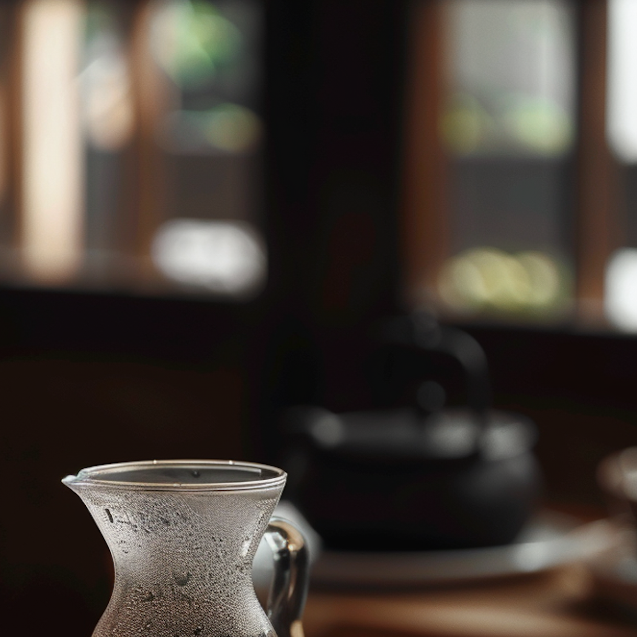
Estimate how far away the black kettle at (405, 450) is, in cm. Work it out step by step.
Opposite edges: (284, 428), (535, 429)
Actual size ≈ 14.9 cm
Size in the image = √((535 − 284)² + (429 − 428)²) = 251 px
Focal length ≈ 3520 px
Distance from the camera = focal length × actual size ÷ size in the image = 3520 × 14.9 ÷ 251 = 209.0 cm
